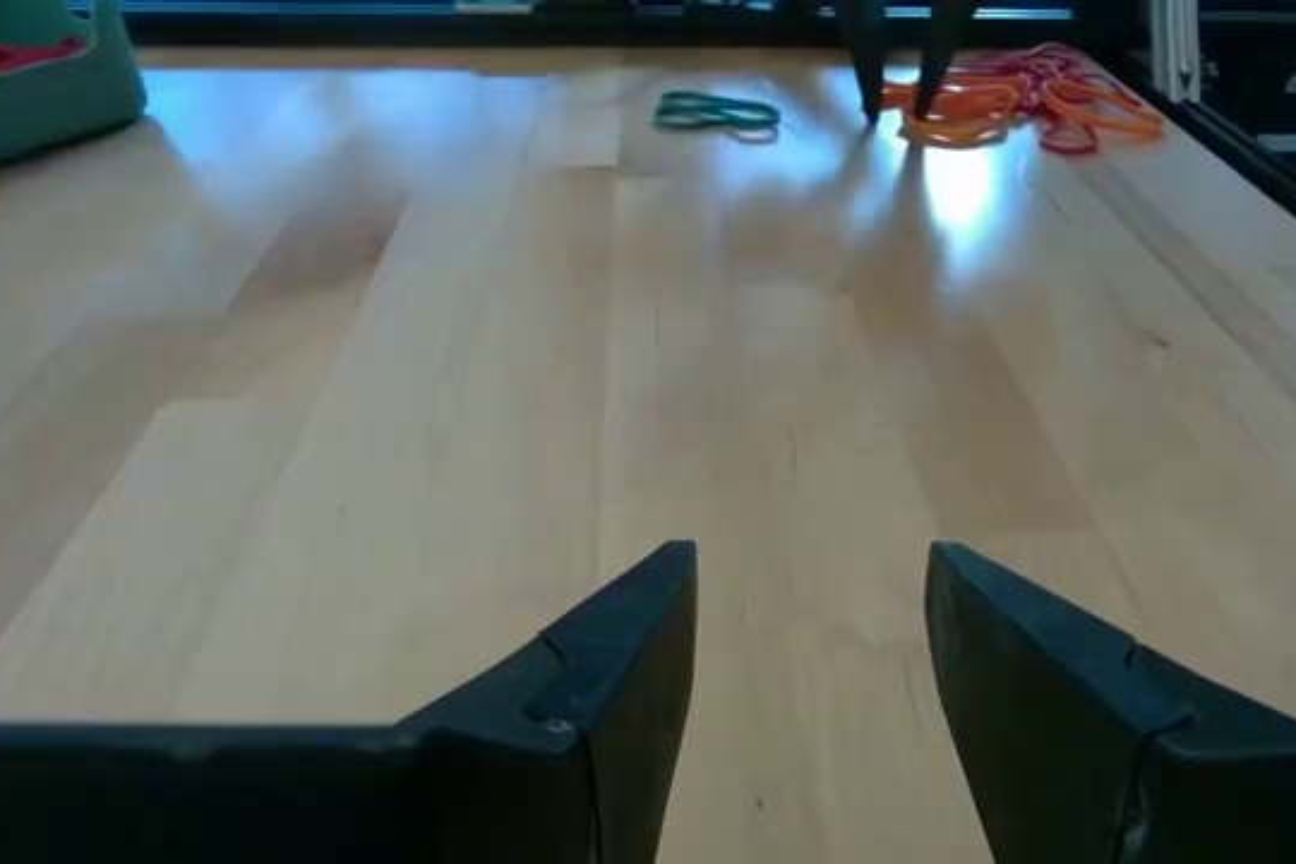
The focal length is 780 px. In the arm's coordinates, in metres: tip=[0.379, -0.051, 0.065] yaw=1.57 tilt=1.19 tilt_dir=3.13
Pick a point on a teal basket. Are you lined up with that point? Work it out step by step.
Teal basket: pixel (63, 99)
Going straight down, the gripper lands at: (787, 805)
Offset right in the picture ~ -0.330 m
Offset up in the picture ~ 0.303 m
Picture right, in the arm's axes = (cos(yaw), sin(yaw)) = (cos(1.57), sin(1.57)) = (0.001, 1.000)
Picture up, in the arm's axes = (-sin(yaw), cos(yaw)) = (-1.000, 0.001)
Move = offset right * picture right + offset up * picture up = -0.330 * (0.001, 1.000) + 0.303 * (-1.000, 0.001) = (-0.303, -0.330) m
New position = tip + move = (0.379, -0.051) + (-0.303, -0.330) = (0.076, -0.381) m
Distance to move = sqrt((-0.303)**2 + (-0.330)**2) = 0.448 m
Lined up (within 0.02 m)? 0.448 >= 0.02, so no
